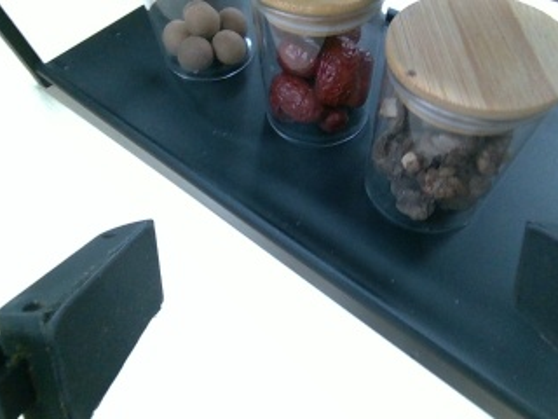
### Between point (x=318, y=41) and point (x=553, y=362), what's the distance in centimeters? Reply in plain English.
From point (x=318, y=41) to point (x=553, y=362) it is 17.3 cm.

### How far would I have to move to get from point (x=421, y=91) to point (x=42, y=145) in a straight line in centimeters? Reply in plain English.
Between point (x=421, y=91) and point (x=42, y=145), the distance is 23.5 cm.

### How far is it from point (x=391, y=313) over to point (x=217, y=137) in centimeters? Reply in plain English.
Between point (x=391, y=313) and point (x=217, y=137), the distance is 14.2 cm.

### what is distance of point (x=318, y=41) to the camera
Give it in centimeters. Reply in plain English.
The camera sees point (x=318, y=41) at a depth of 17.1 cm.

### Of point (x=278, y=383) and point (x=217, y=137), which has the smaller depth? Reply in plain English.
Looking at point (x=278, y=383) and point (x=217, y=137), the camera sits closer to point (x=278, y=383).

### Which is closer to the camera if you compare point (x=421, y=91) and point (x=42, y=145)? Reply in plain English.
Of point (x=42, y=145) and point (x=421, y=91), the one nearer the lens is point (x=421, y=91).

